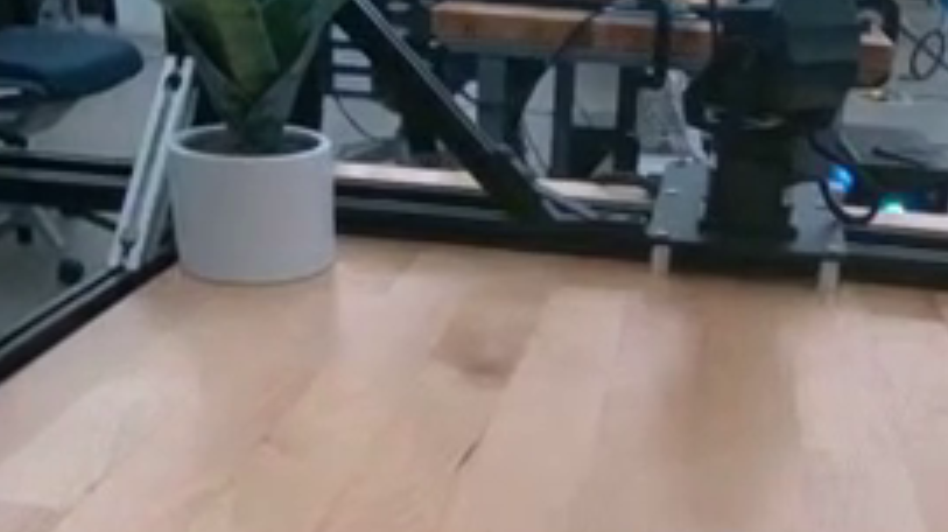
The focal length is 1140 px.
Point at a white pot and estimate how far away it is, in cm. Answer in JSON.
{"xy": [253, 201], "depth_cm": 65.7}
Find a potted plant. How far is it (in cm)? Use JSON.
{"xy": [253, 5], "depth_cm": 61.4}
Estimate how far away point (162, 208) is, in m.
0.694
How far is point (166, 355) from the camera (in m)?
0.597
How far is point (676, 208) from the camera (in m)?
0.773
